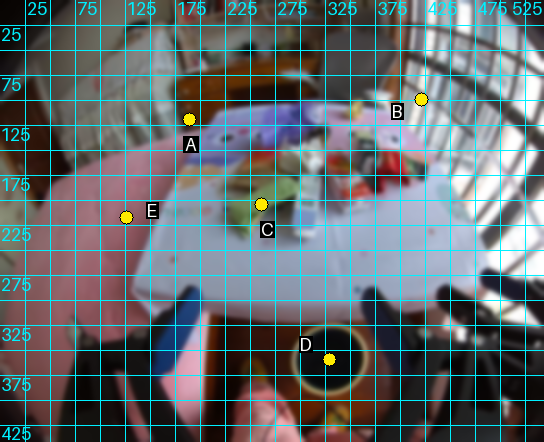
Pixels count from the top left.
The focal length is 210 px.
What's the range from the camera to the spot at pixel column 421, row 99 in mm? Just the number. 773
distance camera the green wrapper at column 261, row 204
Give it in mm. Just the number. 298
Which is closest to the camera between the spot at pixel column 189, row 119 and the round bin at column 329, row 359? round bin at column 329, row 359
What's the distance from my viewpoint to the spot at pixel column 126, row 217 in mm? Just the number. 547
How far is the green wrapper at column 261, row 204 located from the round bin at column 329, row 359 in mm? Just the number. 659
